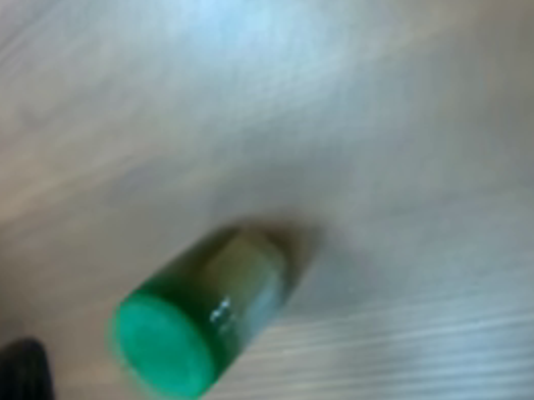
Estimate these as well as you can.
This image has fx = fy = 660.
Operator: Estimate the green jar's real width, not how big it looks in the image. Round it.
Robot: Roughly 6 cm
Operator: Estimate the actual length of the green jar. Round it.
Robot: Roughly 10 cm
